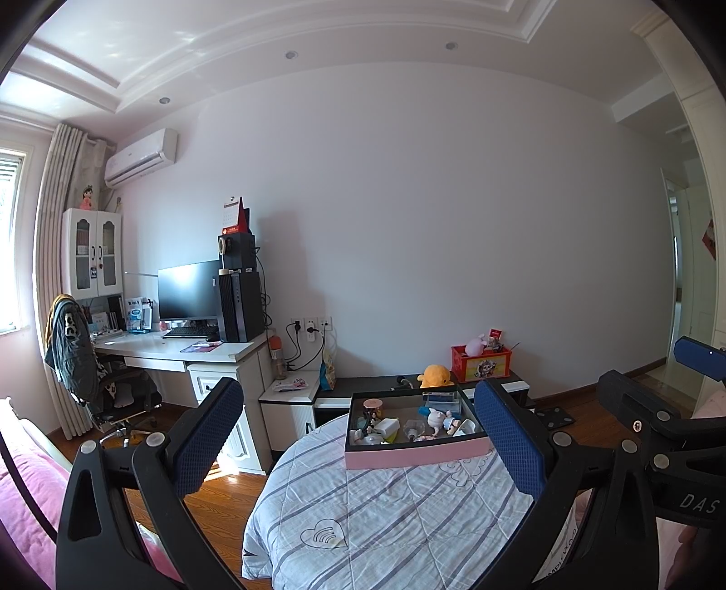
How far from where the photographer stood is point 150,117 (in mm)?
1580

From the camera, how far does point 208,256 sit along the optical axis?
1.731 meters

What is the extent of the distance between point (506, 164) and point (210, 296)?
84.57 inches

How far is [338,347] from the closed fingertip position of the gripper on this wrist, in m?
1.625

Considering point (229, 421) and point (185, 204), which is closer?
point (229, 421)

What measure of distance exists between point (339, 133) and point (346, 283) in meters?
1.005

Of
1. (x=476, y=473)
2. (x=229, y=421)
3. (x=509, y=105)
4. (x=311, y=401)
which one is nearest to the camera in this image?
(x=229, y=421)

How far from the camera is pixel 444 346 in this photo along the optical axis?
1.693m

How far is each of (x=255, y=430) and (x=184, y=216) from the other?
1.558 metres

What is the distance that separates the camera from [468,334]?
1.679 m

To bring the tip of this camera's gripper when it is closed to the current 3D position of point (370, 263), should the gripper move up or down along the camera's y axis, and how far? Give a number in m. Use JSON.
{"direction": "up", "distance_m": 0.246}

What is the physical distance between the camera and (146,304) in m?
1.780

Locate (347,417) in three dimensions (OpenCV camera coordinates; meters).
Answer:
(-0.023, 0.306, 0.675)

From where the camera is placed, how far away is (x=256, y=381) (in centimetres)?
138.7

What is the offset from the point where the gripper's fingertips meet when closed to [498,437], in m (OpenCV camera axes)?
(0.053, 0.017, -0.046)

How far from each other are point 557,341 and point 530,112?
1.781 m

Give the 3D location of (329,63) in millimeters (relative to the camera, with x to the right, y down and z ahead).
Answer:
(-199, -1742, 1524)

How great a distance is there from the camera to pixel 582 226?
1.557m

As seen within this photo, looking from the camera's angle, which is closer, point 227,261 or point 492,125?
point 227,261

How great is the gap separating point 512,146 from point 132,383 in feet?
10.215

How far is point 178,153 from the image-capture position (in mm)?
1687

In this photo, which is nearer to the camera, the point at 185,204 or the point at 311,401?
the point at 311,401

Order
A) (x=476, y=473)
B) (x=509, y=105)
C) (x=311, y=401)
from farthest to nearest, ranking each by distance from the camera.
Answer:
(x=509, y=105) > (x=311, y=401) > (x=476, y=473)

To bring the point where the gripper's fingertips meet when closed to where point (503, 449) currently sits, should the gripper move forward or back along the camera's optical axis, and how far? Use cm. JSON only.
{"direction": "back", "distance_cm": 5.0}

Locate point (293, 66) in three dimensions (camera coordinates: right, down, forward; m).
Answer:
(-0.468, -1.719, 1.499)

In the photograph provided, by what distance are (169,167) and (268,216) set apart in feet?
3.550

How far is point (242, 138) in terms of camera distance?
1.651m
